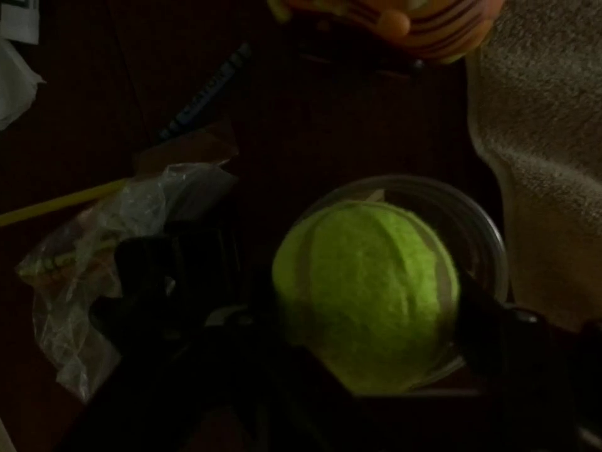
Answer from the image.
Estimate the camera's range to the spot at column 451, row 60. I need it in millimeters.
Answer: 241 millimeters
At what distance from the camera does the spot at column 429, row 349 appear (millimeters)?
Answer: 138 millimeters
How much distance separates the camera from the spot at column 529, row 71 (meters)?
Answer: 0.263 meters
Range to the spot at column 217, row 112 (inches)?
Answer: 10.5 inches
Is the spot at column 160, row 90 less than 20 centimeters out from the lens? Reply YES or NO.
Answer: NO
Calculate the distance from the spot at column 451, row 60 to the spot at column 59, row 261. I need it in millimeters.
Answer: 259 millimeters
